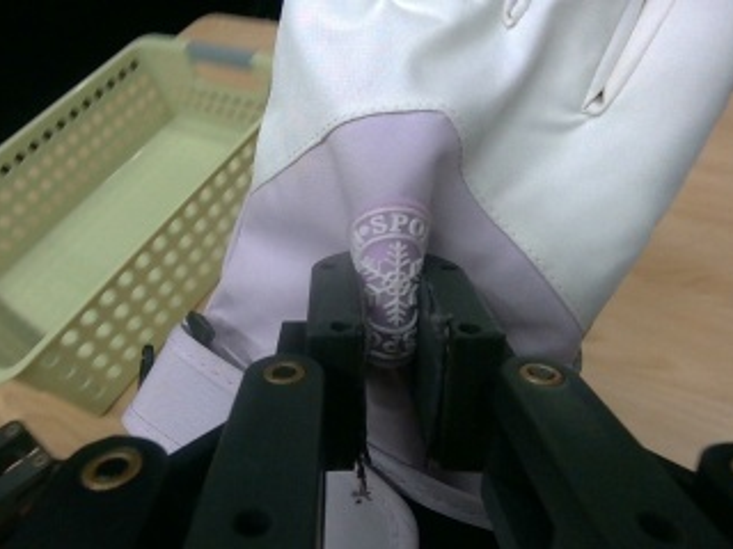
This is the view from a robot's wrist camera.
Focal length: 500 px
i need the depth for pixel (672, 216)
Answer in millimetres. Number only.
336

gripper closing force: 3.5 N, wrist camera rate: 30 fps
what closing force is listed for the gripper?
3.5 N

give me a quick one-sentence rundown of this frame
A black gripper is pinching a white and light purple glove over a wooden surface, with a pale green plastic basket on the left.

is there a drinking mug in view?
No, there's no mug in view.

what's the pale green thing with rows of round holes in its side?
A plastic basket

